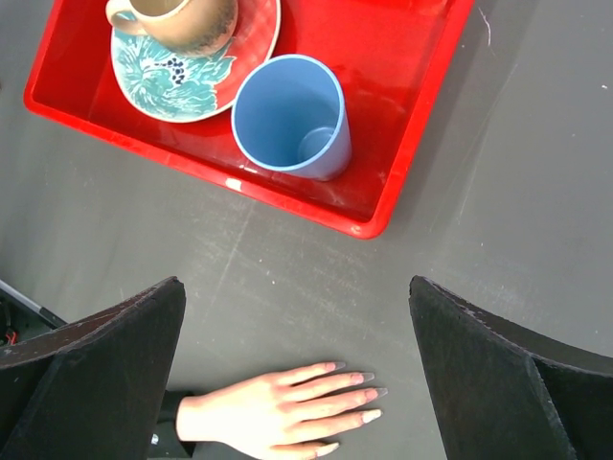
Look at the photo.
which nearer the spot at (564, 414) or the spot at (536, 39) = the spot at (564, 414)
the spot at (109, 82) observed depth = 480 mm
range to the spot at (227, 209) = 432 mm
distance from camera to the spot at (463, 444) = 100 mm
